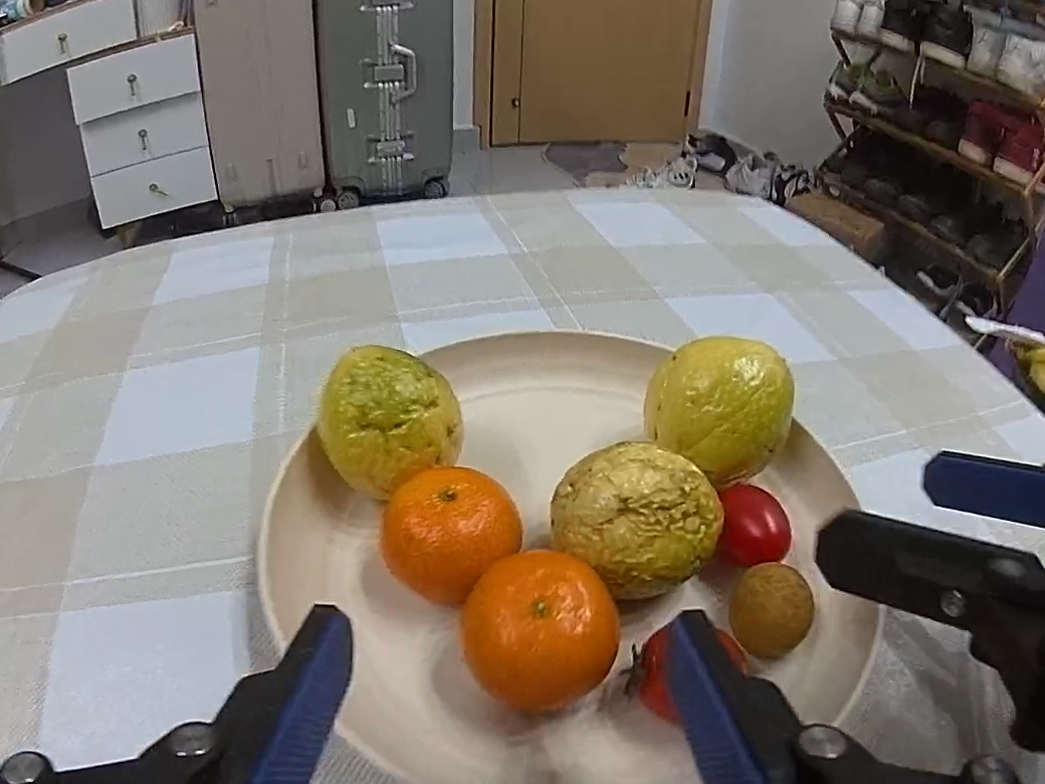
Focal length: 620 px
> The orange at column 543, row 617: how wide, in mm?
My estimate is 46mm.
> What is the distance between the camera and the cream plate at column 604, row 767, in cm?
Roughly 17.3cm from the viewpoint.
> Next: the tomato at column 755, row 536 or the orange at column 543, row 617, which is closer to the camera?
The orange.
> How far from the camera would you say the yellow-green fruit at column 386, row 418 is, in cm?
Roughly 21.8cm from the viewpoint.
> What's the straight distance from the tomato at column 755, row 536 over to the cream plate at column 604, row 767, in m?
~0.097m
